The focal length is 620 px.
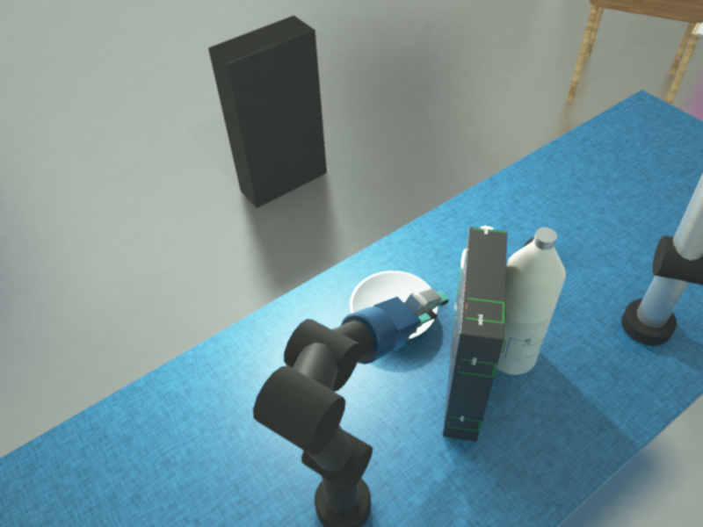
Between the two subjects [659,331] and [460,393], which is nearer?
[460,393]

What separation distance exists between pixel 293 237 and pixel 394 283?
107.3 cm

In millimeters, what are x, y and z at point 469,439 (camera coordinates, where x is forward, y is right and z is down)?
(1016, 193, 288)

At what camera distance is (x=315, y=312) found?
1.20 m

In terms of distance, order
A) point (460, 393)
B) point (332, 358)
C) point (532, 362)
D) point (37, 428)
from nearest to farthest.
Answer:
point (332, 358), point (460, 393), point (532, 362), point (37, 428)

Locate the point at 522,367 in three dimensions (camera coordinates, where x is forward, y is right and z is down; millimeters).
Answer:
(1083, 298, 182)

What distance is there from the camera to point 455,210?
1.38 m

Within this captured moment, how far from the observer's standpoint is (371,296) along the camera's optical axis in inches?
47.31

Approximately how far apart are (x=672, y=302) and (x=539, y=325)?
25.7cm

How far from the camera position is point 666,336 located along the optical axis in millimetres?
1106

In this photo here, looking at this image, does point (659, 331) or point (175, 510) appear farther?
point (659, 331)

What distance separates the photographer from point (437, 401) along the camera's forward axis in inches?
42.09

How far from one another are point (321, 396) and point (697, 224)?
673mm

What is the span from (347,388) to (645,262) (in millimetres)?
664

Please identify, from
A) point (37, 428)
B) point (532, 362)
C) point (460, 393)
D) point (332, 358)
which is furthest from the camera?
point (37, 428)

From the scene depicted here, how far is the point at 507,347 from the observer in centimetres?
104.8

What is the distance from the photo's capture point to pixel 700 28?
116.4 cm

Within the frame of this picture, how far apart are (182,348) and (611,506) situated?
128.7cm

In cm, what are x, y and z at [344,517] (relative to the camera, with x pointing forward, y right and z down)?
(91.2, -1.0, 37.3)

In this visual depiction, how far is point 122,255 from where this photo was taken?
2203mm

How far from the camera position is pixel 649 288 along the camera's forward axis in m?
1.08

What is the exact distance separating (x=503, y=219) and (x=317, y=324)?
2.369 ft
